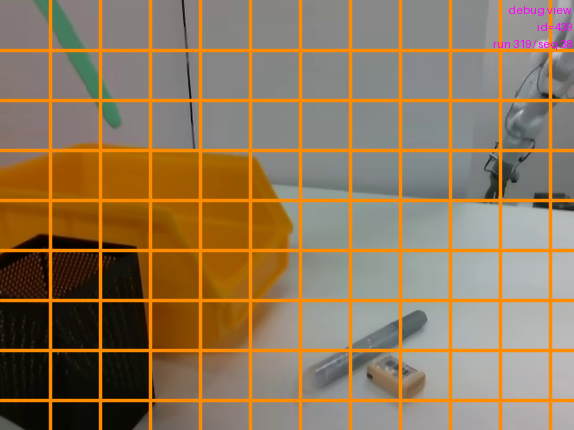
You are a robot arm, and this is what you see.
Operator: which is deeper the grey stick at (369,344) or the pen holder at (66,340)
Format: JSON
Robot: {"result": "grey stick"}
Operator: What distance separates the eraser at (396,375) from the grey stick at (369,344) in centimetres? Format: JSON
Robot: {"result_cm": 4.0}
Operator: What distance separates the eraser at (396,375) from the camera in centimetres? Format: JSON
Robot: {"result_cm": 36.4}
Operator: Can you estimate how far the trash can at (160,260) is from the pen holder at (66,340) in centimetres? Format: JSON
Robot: {"result_cm": 10.8}
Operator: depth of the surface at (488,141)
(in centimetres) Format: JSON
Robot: {"result_cm": 238.8}
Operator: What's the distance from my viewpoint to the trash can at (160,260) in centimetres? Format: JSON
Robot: {"result_cm": 37.3}
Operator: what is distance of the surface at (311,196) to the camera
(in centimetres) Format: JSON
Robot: {"result_cm": 75.4}
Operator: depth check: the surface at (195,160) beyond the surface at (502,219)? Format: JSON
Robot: {"result": false}
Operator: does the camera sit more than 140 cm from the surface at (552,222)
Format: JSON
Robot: {"result": false}
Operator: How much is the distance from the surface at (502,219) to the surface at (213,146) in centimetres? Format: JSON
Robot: {"result_cm": 42.1}
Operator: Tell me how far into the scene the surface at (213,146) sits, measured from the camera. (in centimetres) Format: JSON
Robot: {"result_cm": 83.1}
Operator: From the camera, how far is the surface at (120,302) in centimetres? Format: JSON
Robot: {"result_cm": 31.0}
